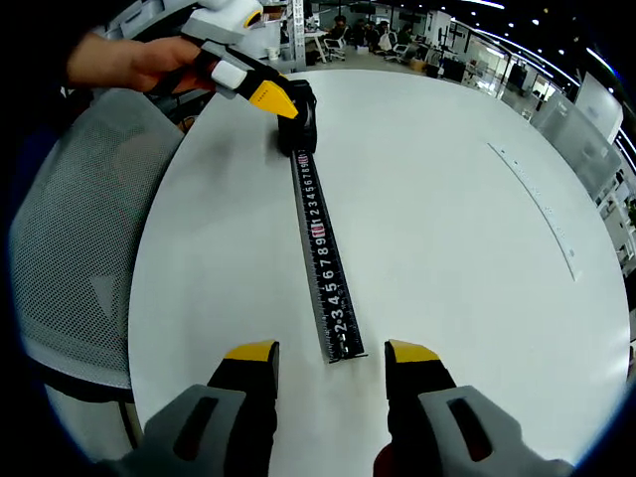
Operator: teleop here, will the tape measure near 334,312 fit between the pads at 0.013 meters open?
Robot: No
